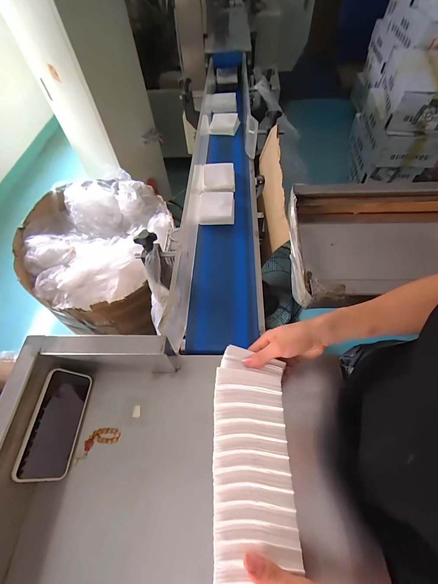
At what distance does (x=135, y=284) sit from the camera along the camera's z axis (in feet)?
3.334

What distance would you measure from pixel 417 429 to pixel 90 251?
110.2cm

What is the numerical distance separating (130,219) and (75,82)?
76.3 centimetres

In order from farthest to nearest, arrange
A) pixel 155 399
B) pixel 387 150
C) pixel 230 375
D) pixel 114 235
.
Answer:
pixel 387 150 > pixel 114 235 > pixel 155 399 > pixel 230 375

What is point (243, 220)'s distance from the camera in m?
0.694

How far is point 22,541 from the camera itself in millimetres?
378

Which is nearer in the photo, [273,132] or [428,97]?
[273,132]

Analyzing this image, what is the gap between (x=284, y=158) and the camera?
1098 mm

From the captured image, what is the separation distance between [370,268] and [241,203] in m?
0.867

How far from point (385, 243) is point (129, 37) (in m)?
1.526

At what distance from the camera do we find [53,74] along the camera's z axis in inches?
54.08

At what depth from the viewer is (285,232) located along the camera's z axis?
23.85 inches

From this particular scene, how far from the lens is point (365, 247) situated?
117.6cm

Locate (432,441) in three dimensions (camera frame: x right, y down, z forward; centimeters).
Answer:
(18.6, 13.0, 22.6)

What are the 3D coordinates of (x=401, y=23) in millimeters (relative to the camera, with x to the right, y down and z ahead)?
(913, -1343, 1296)

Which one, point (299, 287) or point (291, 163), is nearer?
point (299, 287)

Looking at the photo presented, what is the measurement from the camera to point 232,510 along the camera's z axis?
0.302 m

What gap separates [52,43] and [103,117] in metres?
0.324

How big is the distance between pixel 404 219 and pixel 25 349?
0.815 meters

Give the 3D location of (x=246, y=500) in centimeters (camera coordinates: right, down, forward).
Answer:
(3.3, 24.5, 30.5)

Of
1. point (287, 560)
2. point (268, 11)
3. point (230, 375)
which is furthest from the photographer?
point (268, 11)

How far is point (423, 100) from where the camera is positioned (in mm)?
1163

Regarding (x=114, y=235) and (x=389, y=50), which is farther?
(x=389, y=50)
